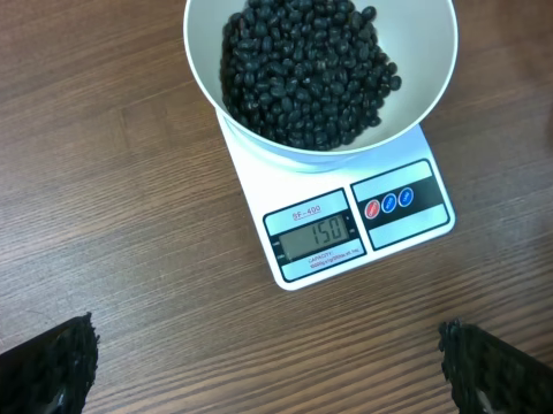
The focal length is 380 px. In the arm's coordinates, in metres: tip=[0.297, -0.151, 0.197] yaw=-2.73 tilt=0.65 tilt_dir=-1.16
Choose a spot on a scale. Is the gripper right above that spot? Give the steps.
Scale: pixel (340, 216)
Spot straight below the gripper: (276, 301)
Gap right in the picture ≈ 0.049 m
Gap up in the picture ≈ 0.066 m
Picture right, in the arm's axes = (cos(yaw), sin(yaw)) = (cos(-2.73), sin(-2.73)) = (-0.916, -0.400)
Picture up, in the arm's axes = (-sin(yaw), cos(yaw)) = (0.400, -0.916)
Move = gap right × picture right + gap up × picture up = 0.049 × (-0.916, -0.400) + 0.066 × (0.400, -0.916) = (-0.018, -0.080) m
Target = tip + move = (0.297, -0.151) + (-0.018, -0.080) = (0.279, -0.231) m
Length of the move = √((-0.018)² + (-0.080)²) = 0.082 m
Lined up (within 0.02 m)? 0.082 ≥ 0.02, so no
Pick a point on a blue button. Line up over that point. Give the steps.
Blue button: pixel (407, 194)
Spot straight below the gripper: (276, 301)
Gap right in the picture ≈ 0.102 m
Gap up in the picture ≈ 0.084 m
Picture right, in the arm's axes = (cos(yaw), sin(yaw)) = (cos(-2.73), sin(-2.73)) = (-0.916, -0.400)
Picture up, in the arm's axes = (-sin(yaw), cos(yaw)) = (0.400, -0.916)
Move = gap right × picture right + gap up × picture up = 0.102 × (-0.916, -0.400) + 0.084 × (0.400, -0.916) = (-0.060, -0.118) m
Target = tip + move = (0.297, -0.151) + (-0.060, -0.118) = (0.237, -0.269) m
Length of the move = √((-0.060)² + (-0.118)²) = 0.132 m
Lined up before moving (within 0.02 m)? 0.132 ≥ 0.02, so no
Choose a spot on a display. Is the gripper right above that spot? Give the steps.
Display: pixel (302, 242)
Spot straight below the gripper: (276, 301)
Gap right in the picture ≈ 0.020 m
Gap up in the picture ≈ 0.046 m
Picture right, in the arm's axes = (cos(yaw), sin(yaw)) = (cos(-2.73), sin(-2.73)) = (-0.916, -0.400)
Picture up, in the arm's axes = (-sin(yaw), cos(yaw)) = (0.400, -0.916)
Move = gap right × picture right + gap up × picture up = 0.020 × (-0.916, -0.400) + 0.046 × (0.400, -0.916) = (0.000, -0.050) m
Target = tip + move = (0.297, -0.151) + (0.000, -0.050) = (0.297, -0.201) m
Length of the move = √(0.000² + (-0.050)²) = 0.050 m
Lined up (within 0.02 m)? 0.050 ≥ 0.02, so no
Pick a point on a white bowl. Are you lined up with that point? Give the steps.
White bowl: pixel (414, 23)
Spot straight below the gripper: (276, 301)
Gap right in the picture ≈ 0.095 m
Gap up in the picture ≈ 0.194 m
Picture right, in the arm's axes = (cos(yaw), sin(yaw)) = (cos(-2.73), sin(-2.73)) = (-0.916, -0.400)
Picture up, in the arm's axes = (-sin(yaw), cos(yaw)) = (0.400, -0.916)
Move = gap right × picture right + gap up × picture up = 0.095 × (-0.916, -0.400) + 0.194 × (0.400, -0.916) = (-0.009, -0.216) m
Target = tip + move = (0.297, -0.151) + (-0.009, -0.216) = (0.288, -0.367) m
Length of the move = √((-0.009)² + (-0.216)²) = 0.216 m
Lined up (within 0.02 m)? 0.216 ≥ 0.02, so no
